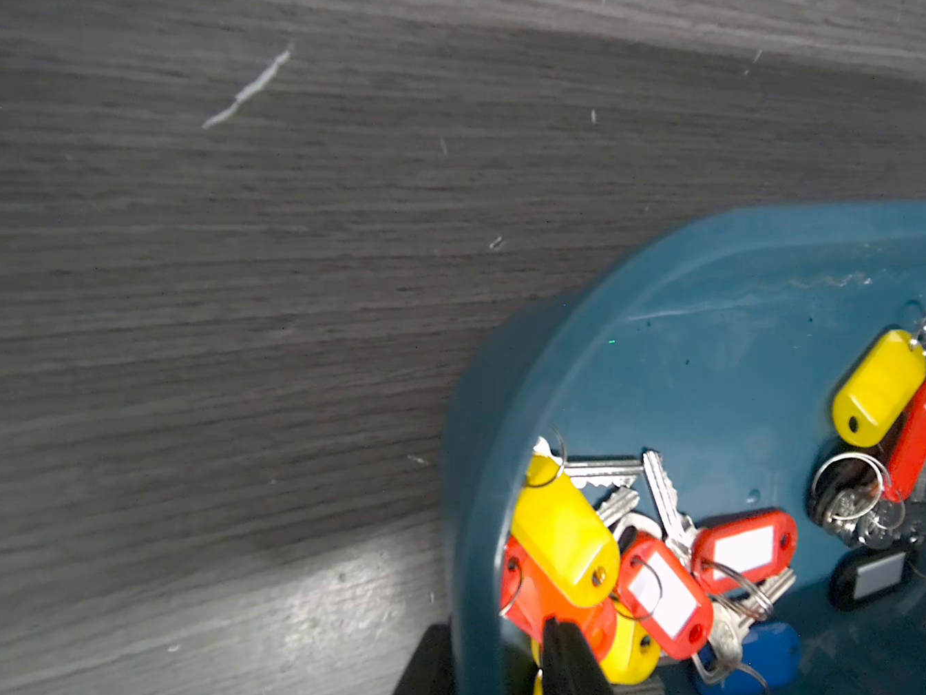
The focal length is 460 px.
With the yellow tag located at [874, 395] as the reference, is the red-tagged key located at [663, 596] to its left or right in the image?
Left
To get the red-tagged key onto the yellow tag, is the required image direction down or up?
Up
